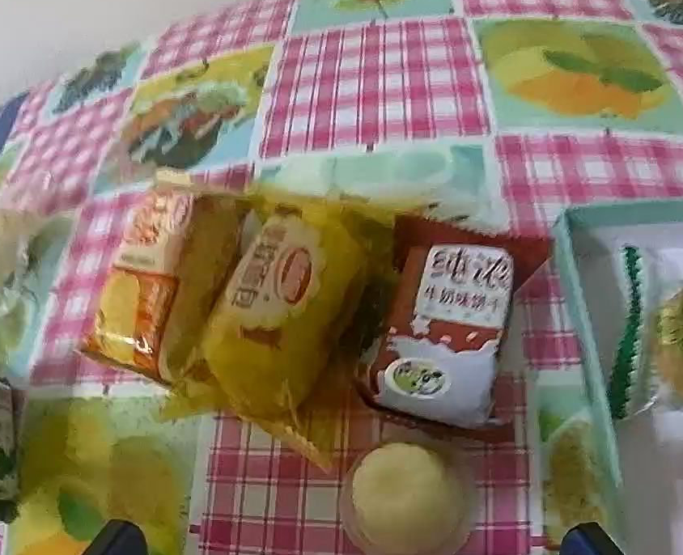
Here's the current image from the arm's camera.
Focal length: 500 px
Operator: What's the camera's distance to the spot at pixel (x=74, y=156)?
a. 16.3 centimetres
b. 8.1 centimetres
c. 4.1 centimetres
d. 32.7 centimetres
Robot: d
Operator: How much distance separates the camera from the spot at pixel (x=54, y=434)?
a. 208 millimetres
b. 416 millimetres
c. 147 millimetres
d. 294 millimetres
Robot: a
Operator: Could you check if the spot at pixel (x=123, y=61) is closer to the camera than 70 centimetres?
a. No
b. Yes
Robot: b
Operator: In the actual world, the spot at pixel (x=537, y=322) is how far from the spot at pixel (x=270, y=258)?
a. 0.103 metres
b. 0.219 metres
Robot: a
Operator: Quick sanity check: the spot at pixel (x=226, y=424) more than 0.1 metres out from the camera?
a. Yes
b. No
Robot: a
